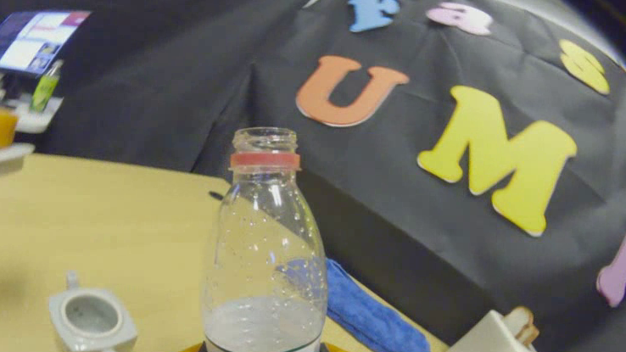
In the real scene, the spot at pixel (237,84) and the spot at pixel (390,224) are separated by 38 inches, point to point.
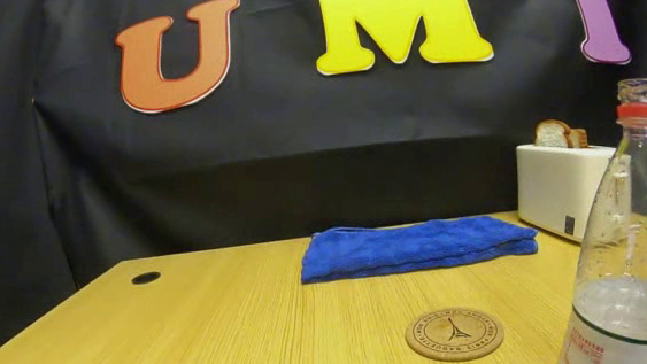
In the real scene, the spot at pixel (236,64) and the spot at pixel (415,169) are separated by 17 inches, point to point.
